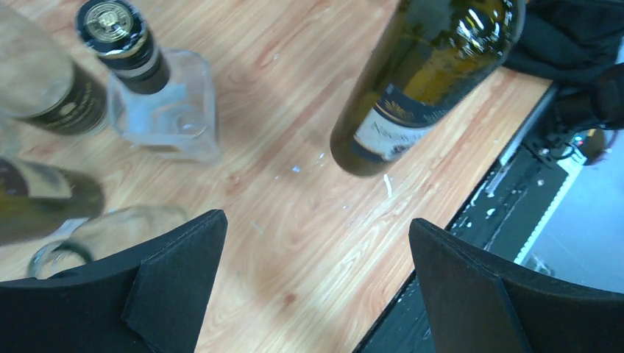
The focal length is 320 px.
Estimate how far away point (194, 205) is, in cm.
40.5
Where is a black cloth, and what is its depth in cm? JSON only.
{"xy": [566, 48], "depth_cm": 51.5}
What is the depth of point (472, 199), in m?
0.494
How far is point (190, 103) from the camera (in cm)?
22.8
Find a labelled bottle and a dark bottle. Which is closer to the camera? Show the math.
Labelled bottle: at (447, 40), depth ≈ 16.9 cm
Dark bottle: at (111, 25), depth ≈ 13.9 cm
Compare the depths: 13.9 < 16.9
Closer: dark bottle
